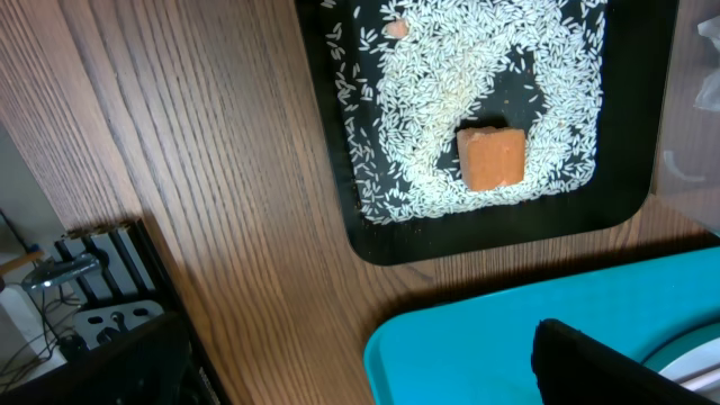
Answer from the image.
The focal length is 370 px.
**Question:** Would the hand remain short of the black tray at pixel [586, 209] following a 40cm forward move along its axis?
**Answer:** no

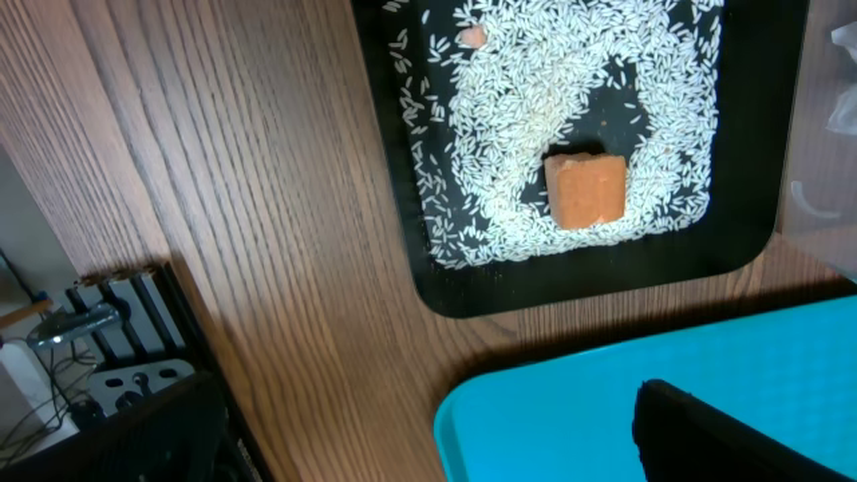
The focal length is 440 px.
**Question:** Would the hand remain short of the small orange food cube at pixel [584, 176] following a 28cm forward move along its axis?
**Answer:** no

